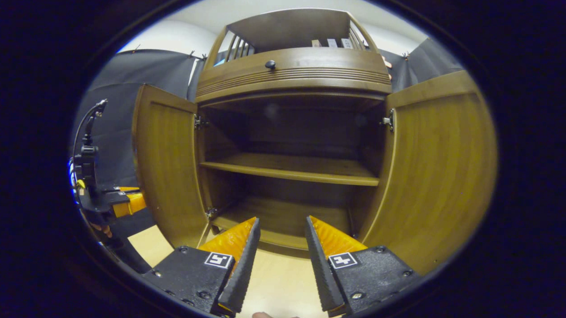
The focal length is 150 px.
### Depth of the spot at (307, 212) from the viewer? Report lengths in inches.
21.5

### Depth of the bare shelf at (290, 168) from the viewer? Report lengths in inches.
14.5

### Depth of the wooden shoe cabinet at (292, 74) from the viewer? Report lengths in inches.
10.1

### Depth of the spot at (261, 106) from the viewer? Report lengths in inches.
17.7

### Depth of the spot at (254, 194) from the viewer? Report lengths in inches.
27.3

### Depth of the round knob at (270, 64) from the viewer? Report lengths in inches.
10.1

